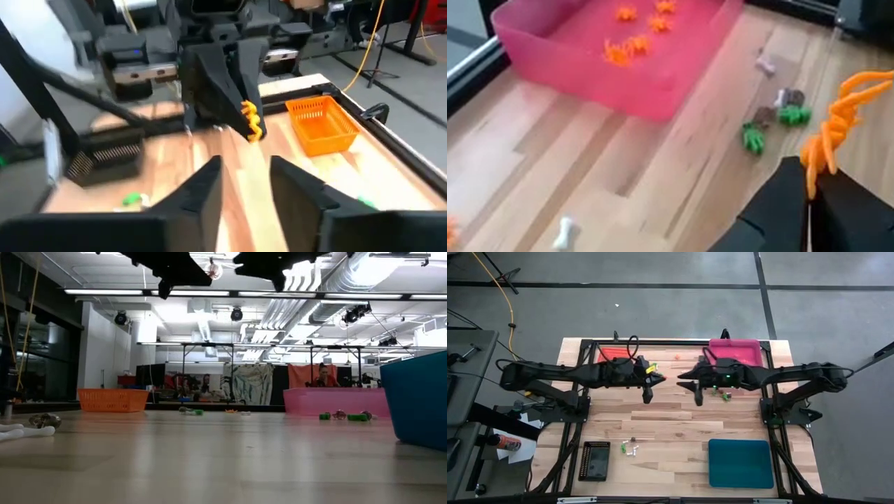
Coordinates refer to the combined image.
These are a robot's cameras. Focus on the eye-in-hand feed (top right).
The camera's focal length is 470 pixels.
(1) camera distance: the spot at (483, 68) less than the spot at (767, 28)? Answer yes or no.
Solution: Yes
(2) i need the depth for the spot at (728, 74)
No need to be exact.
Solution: Approximately 0.52 meters
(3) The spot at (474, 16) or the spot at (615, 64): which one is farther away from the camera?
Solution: The spot at (474, 16)
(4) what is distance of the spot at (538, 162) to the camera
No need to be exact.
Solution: Approximately 0.43 meters
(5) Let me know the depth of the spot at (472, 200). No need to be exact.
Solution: Approximately 0.41 meters
